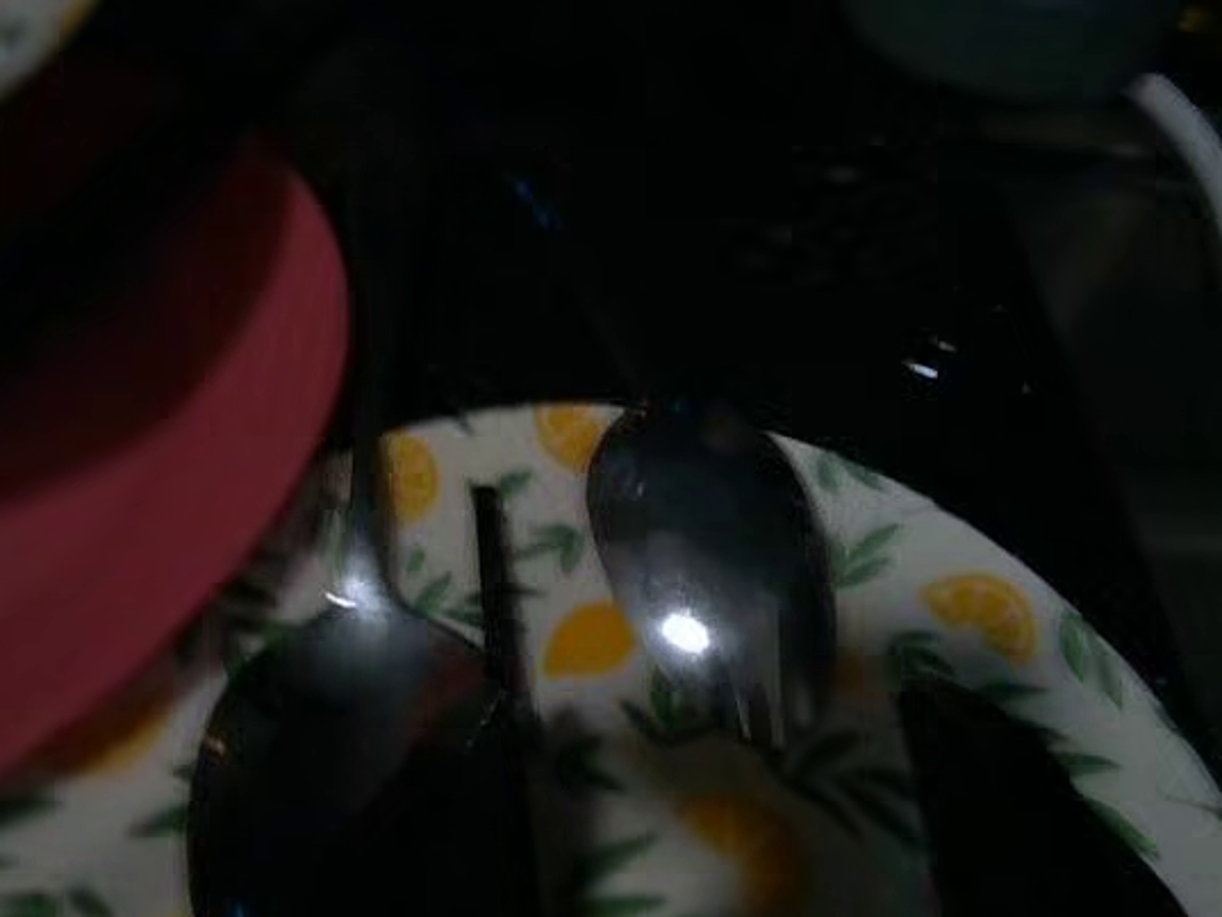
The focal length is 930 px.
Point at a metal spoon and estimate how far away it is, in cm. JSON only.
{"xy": [704, 572], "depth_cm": 16.0}
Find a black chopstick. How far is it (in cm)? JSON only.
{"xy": [499, 661], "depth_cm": 15.0}
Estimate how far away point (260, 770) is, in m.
0.132
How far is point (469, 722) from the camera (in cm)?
10.0
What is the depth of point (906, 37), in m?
0.289
